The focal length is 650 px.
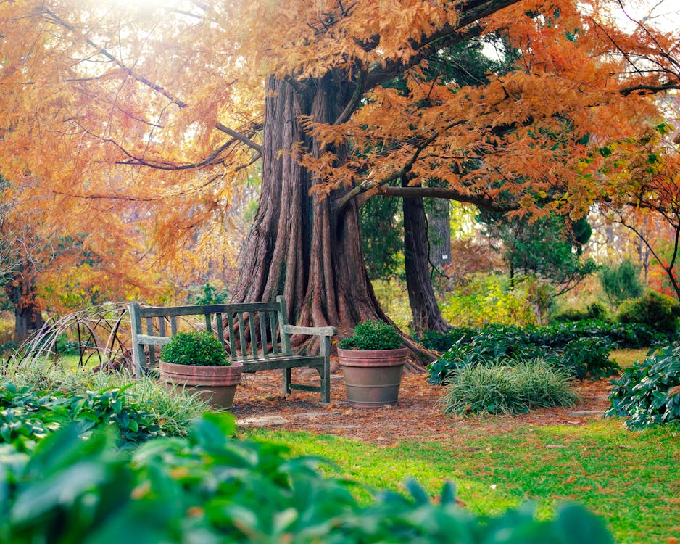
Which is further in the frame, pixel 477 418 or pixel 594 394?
pixel 594 394

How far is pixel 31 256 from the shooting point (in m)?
10.2

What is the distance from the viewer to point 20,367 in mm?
5164

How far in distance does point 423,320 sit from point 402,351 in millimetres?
6204

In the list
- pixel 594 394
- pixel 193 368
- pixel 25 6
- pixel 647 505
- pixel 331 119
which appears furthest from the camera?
pixel 331 119

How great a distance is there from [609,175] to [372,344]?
10.2 feet

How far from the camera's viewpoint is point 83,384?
4.71 meters

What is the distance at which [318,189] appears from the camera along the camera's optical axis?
8.45 meters

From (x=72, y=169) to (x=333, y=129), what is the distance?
4223 mm

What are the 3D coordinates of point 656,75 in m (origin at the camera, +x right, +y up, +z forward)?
(3.68, 2.28, 7.59)

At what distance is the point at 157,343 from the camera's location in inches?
214

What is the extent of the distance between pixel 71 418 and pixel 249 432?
7.57 feet

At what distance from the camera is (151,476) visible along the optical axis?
0.94 m

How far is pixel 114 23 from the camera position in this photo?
763cm

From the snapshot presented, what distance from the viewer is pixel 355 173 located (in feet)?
27.8

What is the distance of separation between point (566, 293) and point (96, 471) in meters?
20.0

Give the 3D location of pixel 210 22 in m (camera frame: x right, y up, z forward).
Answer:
(-1.35, 2.60, 6.79)

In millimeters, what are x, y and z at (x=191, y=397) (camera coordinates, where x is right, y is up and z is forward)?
(-1001, -840, 4383)

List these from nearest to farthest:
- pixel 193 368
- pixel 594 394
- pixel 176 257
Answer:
1. pixel 193 368
2. pixel 594 394
3. pixel 176 257

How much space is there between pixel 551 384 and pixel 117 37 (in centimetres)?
631

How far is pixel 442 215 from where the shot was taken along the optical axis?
1373 cm

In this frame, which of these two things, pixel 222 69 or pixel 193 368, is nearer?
pixel 193 368

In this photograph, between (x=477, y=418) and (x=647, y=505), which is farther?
(x=477, y=418)
